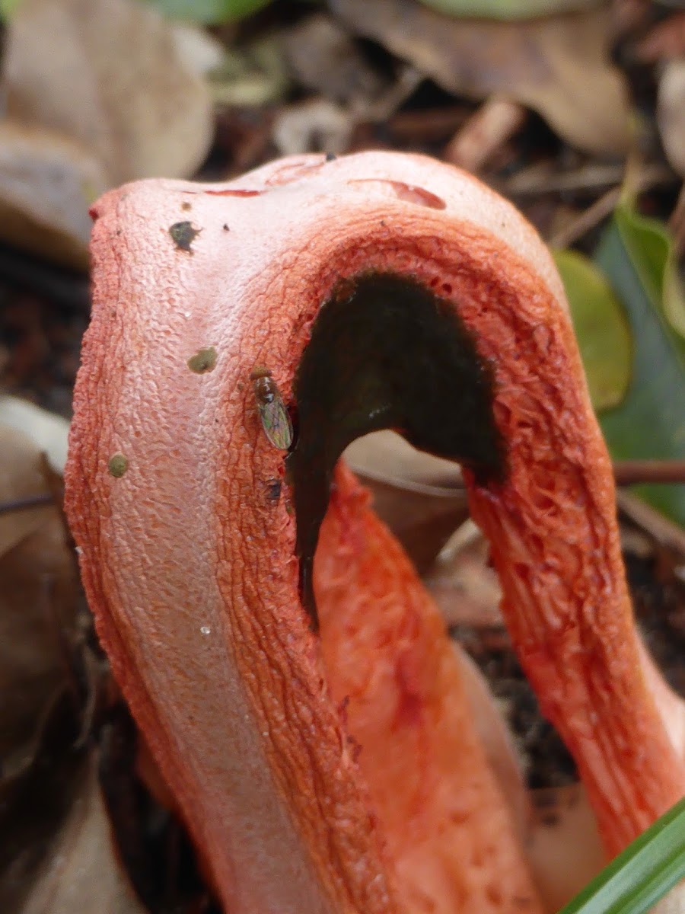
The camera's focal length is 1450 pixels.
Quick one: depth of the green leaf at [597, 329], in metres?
~0.115 metres
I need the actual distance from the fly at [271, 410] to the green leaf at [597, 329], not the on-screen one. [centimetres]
~5.1 centimetres
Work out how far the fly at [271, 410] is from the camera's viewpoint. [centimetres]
~7.0 centimetres
